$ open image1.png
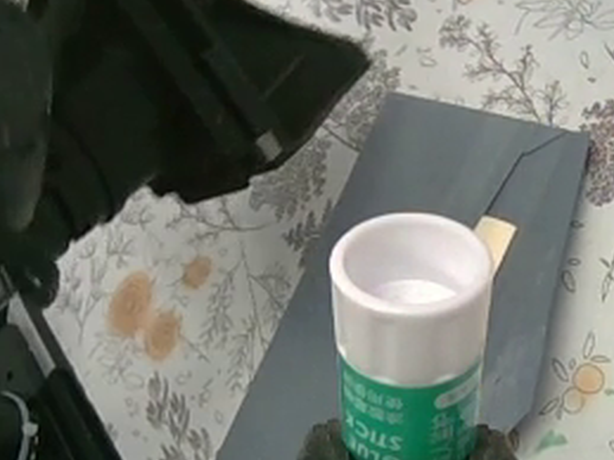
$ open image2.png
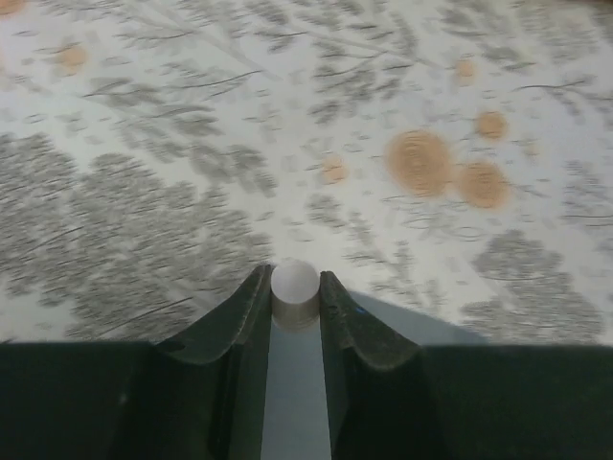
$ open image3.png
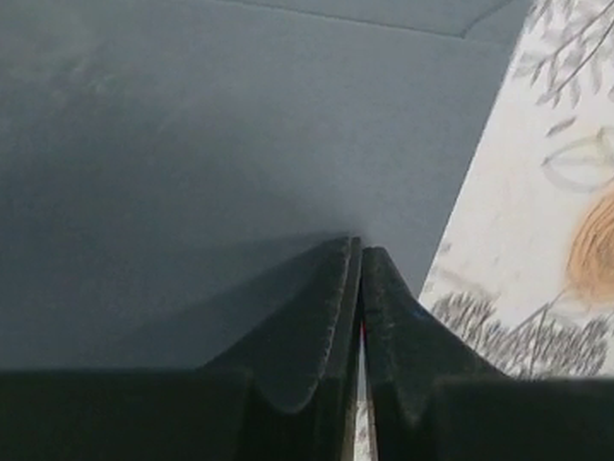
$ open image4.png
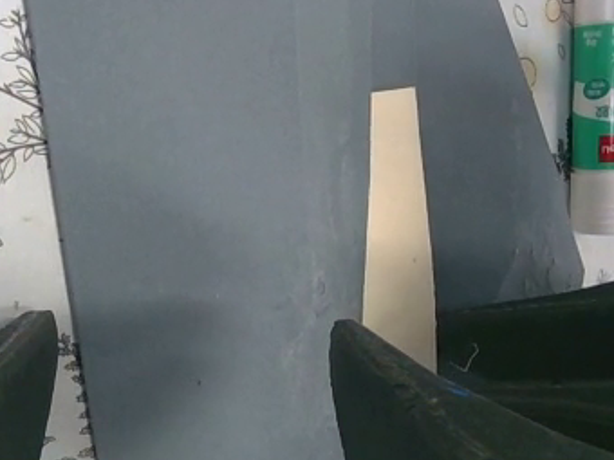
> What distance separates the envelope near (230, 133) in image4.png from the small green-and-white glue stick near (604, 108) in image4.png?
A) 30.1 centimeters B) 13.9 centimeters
B)
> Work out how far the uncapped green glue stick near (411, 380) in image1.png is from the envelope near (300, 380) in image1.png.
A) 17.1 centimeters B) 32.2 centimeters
B)
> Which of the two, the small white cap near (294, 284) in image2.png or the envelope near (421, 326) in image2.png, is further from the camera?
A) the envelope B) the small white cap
A)
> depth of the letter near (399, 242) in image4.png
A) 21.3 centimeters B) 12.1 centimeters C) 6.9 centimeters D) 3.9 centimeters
A)
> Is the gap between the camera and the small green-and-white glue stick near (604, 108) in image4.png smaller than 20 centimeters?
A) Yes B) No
B)
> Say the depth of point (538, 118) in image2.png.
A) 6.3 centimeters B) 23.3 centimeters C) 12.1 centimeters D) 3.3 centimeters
B)
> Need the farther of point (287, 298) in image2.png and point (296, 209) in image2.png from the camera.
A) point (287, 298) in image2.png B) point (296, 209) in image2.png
B)
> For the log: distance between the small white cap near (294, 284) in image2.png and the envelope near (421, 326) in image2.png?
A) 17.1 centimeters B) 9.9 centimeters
B)
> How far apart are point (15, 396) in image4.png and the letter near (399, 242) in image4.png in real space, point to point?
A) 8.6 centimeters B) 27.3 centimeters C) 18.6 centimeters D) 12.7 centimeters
D)
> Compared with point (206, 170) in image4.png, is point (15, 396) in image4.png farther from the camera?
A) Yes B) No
B)
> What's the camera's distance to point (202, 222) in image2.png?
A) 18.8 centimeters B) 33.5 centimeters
A)
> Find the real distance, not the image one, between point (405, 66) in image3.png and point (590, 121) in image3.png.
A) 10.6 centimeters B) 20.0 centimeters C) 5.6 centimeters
C)
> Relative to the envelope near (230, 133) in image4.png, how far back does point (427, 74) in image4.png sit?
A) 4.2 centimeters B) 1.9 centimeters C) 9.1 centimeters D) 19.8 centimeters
A)
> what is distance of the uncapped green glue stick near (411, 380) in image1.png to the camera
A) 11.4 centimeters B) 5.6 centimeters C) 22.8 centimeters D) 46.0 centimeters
A)
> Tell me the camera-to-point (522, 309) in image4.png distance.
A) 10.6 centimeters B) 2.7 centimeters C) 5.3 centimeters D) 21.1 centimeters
D)
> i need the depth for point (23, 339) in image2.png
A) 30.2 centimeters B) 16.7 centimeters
B)
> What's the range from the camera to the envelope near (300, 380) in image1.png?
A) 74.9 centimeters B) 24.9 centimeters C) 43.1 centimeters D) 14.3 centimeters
C)
